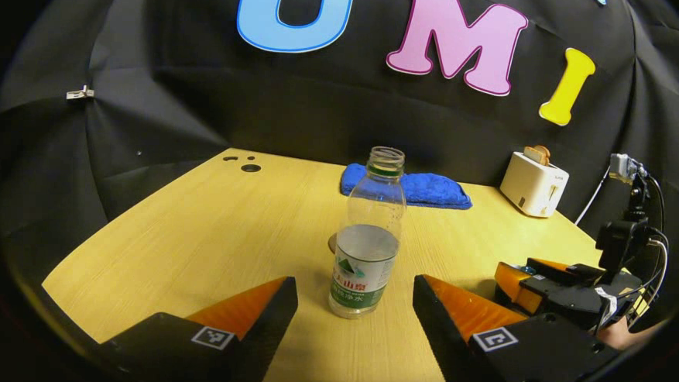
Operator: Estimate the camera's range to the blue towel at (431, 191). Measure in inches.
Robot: 23.6 in
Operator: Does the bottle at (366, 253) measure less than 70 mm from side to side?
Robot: Yep
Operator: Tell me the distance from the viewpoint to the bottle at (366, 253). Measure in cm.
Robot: 19.9 cm
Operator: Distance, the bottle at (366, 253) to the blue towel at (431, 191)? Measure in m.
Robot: 0.433 m
